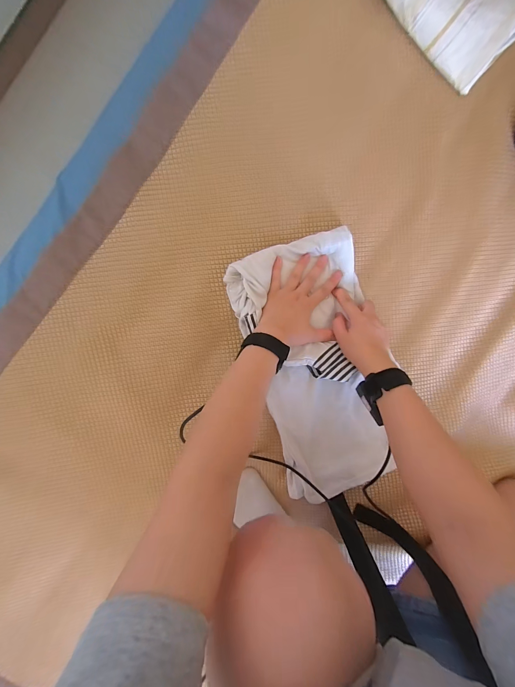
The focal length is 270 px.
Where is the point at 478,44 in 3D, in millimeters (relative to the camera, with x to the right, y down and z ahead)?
(319, -431, 392)

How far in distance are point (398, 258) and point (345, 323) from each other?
0.472ft

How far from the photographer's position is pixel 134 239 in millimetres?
399

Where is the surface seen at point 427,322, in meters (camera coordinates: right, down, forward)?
(0.296, -0.036, 0.472)

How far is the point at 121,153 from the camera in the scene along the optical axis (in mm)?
379

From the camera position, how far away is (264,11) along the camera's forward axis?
14.93 inches

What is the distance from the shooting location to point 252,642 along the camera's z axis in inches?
7.79

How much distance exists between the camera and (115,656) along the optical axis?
0.488 feet

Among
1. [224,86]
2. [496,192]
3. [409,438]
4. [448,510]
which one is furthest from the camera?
[496,192]

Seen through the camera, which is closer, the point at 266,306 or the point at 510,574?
the point at 510,574

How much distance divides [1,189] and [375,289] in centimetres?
129.3

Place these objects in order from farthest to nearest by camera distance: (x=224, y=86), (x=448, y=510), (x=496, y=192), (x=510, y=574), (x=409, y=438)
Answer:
(x=496, y=192) > (x=224, y=86) > (x=409, y=438) > (x=448, y=510) > (x=510, y=574)

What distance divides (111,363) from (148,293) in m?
0.125

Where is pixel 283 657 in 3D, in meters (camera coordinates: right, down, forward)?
(0.018, 0.215, 0.186)

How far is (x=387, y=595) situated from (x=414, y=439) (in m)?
0.236

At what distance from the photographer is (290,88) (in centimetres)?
39.9

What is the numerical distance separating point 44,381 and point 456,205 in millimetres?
709

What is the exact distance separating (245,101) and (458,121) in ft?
1.095

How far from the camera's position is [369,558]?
0.406m

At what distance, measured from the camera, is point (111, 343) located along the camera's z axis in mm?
422

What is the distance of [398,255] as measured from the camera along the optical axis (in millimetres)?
450

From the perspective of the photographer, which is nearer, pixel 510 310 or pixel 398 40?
pixel 398 40

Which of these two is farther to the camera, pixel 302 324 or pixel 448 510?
pixel 302 324
